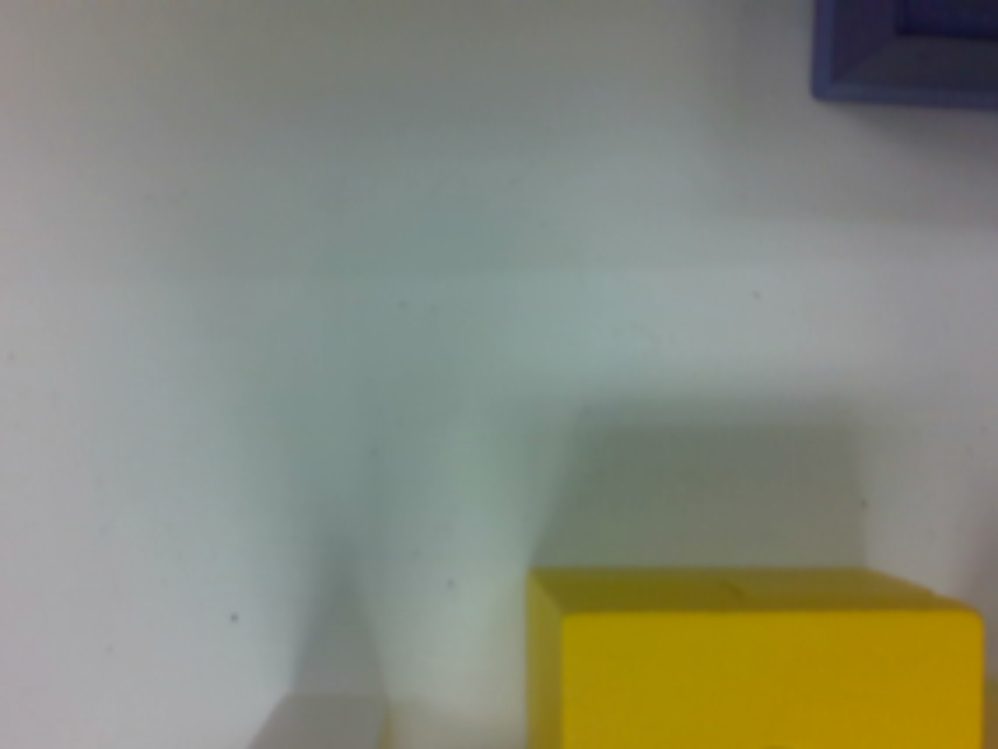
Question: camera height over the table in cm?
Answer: 15.4cm

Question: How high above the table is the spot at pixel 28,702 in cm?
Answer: 0.0cm

